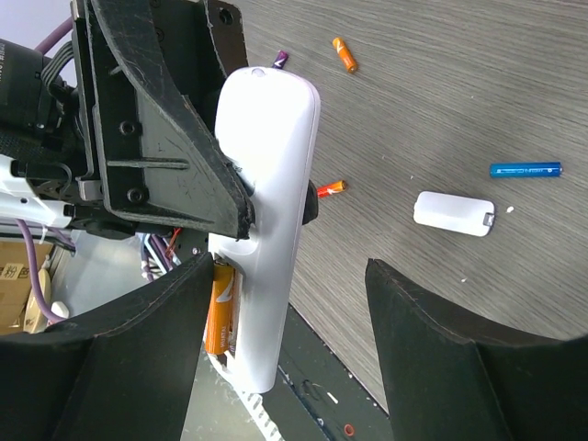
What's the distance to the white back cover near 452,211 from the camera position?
I'd estimate 278 millimeters.
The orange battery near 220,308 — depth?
Close to 152 millimeters.
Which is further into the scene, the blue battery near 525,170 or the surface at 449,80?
The surface at 449,80 is the farther one.
